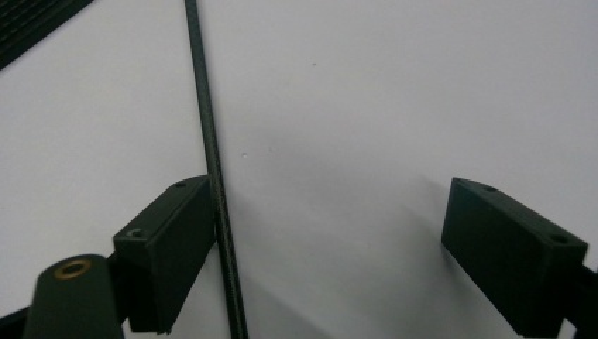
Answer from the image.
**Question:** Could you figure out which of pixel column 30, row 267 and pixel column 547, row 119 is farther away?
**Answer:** pixel column 547, row 119

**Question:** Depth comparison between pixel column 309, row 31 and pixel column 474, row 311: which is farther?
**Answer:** pixel column 309, row 31

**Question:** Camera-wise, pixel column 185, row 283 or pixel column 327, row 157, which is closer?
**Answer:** pixel column 185, row 283

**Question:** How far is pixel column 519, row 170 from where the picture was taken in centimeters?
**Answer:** 12.0

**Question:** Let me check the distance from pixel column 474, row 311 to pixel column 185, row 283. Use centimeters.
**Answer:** 9.1

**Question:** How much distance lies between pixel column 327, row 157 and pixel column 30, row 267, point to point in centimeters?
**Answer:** 10.9

